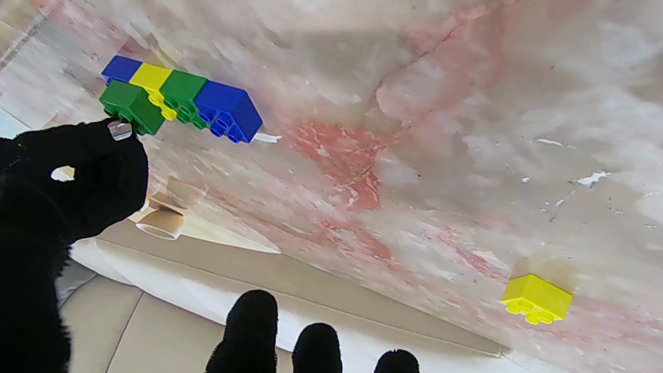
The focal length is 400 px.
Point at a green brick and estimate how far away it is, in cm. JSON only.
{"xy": [124, 98], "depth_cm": 28.4}
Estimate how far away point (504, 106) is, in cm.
16.0
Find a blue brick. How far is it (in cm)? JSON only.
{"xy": [222, 102], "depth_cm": 25.0}
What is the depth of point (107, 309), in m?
0.759
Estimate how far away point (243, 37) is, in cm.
20.1
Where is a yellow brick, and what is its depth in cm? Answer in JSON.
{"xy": [534, 300], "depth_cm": 27.5}
